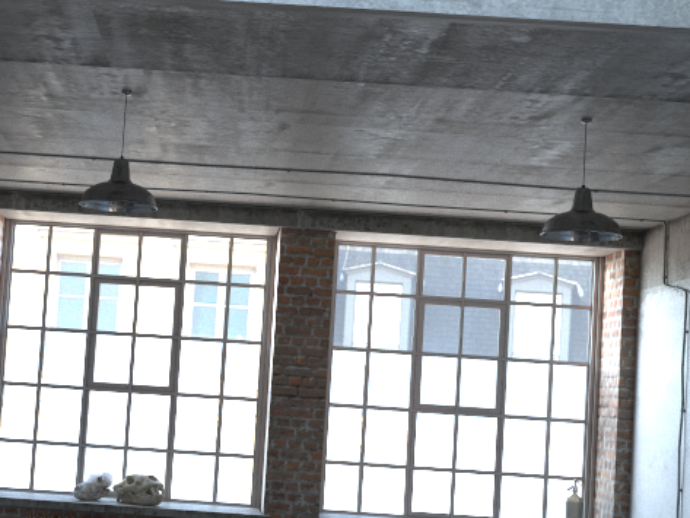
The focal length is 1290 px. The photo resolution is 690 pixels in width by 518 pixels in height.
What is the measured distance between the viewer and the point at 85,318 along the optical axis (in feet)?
44.5

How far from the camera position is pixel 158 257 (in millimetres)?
13700

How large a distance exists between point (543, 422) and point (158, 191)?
15.7ft

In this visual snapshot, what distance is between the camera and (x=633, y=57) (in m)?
5.29

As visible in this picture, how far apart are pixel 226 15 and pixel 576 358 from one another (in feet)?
32.0

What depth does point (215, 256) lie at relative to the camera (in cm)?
1376

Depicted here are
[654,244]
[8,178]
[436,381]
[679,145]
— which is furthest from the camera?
[436,381]

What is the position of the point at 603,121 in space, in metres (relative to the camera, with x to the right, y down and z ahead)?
(1.64, -0.87, 8.57)

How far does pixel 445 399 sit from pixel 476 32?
360 inches

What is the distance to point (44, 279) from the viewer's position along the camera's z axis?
13556 millimetres

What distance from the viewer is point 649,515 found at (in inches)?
493

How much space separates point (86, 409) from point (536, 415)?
4741 mm

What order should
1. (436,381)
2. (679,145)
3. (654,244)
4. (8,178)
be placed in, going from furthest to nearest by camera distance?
(436,381), (654,244), (8,178), (679,145)

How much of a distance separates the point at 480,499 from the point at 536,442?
84cm

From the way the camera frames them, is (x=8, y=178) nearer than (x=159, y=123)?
No

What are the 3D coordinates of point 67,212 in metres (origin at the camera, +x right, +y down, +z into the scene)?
(-2.78, -0.47, 12.79)

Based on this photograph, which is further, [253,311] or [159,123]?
[253,311]

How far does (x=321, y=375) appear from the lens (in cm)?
1296

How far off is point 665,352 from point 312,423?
340 centimetres

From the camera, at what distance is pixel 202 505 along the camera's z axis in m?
13.2

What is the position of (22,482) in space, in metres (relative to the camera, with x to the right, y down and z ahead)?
(-3.39, 2.36, 13.31)

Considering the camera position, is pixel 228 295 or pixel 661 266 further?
pixel 228 295

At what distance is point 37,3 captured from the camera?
4.83 m
